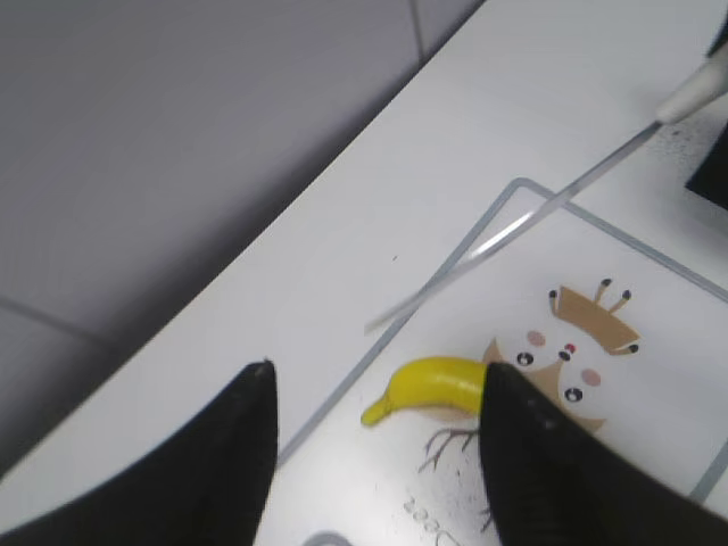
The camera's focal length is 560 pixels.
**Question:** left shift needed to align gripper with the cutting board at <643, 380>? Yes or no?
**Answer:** no

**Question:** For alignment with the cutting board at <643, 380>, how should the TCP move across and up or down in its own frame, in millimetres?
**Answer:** It's 184 millimetres to the right and 140 millimetres down in the gripper's frame.

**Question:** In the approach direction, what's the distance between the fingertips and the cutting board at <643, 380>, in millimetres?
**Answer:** About 229 millimetres along the axis.

